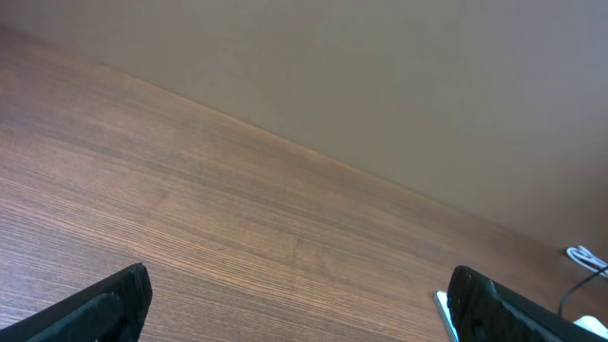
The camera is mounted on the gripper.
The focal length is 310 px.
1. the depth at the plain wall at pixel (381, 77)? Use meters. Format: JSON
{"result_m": 0.565}
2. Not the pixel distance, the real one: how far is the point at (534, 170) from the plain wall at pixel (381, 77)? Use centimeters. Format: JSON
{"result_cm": 40.3}
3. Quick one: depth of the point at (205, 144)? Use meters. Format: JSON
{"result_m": 0.480}
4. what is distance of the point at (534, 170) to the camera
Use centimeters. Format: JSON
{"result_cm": 65.6}
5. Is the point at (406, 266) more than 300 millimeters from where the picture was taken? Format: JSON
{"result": true}
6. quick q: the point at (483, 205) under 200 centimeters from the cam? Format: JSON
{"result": true}
